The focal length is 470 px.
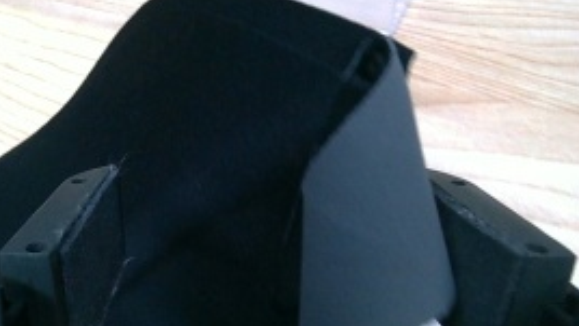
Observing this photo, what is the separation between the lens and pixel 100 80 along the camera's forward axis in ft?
0.632

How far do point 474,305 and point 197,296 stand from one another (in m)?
0.079

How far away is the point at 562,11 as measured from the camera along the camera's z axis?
0.202 m

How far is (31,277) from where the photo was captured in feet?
0.207

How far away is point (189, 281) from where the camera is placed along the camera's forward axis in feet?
0.451

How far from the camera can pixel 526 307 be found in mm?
74

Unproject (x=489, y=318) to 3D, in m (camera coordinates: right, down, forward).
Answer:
(0.031, 0.024, 0.077)

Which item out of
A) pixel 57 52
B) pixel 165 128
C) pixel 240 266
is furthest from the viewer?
pixel 57 52

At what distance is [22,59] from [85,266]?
0.590ft

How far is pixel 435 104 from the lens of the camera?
0.590 ft

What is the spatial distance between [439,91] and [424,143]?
0.024m

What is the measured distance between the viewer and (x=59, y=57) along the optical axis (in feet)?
0.693

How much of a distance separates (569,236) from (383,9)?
10.3cm

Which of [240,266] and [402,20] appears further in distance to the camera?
[402,20]

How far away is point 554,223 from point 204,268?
0.106 m

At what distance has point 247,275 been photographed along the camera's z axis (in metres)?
0.134

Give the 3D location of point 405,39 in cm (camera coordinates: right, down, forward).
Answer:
(4.6, -4.9, 20.0)

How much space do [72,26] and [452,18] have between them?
0.174 metres

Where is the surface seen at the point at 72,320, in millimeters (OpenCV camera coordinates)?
(-34, 25, 68)

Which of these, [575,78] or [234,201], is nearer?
[234,201]

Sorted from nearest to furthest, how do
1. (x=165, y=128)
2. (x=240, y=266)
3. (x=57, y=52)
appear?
(x=240, y=266) < (x=165, y=128) < (x=57, y=52)

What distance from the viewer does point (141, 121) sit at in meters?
0.175

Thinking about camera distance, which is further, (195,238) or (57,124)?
(57,124)
